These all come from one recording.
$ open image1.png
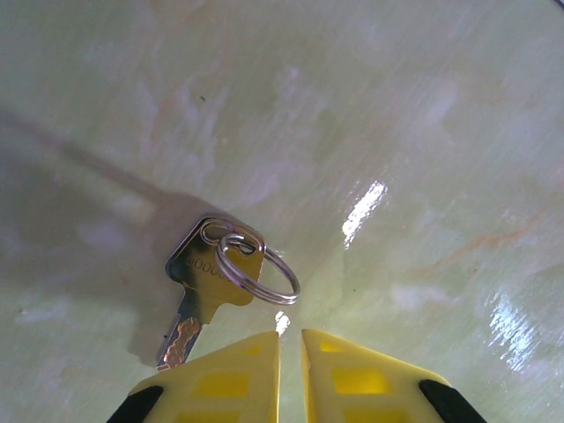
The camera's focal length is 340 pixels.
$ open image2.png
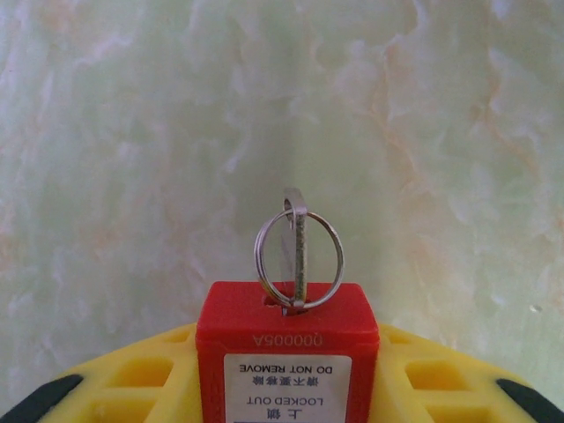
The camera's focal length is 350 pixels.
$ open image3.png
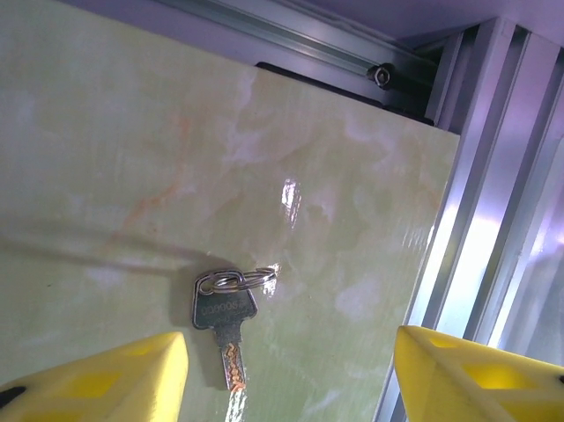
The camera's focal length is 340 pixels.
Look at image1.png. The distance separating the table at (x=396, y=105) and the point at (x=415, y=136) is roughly 9 mm.
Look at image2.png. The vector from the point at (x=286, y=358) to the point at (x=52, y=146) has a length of 190 mm.
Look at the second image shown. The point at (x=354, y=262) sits 129 mm from the camera.
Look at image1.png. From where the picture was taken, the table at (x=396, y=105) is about 81 mm away.
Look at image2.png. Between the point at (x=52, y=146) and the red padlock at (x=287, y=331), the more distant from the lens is the point at (x=52, y=146).
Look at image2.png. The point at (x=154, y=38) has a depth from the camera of 164 mm.
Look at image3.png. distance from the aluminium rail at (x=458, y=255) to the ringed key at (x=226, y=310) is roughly 112 mm
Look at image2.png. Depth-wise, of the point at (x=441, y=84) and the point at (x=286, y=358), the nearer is the point at (x=286, y=358).
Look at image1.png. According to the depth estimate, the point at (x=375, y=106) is 80 mm from the camera.
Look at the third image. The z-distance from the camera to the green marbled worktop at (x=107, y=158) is 105 mm.
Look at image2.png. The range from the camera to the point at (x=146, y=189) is 167 mm.
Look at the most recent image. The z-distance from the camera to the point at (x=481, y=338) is 180 mm.
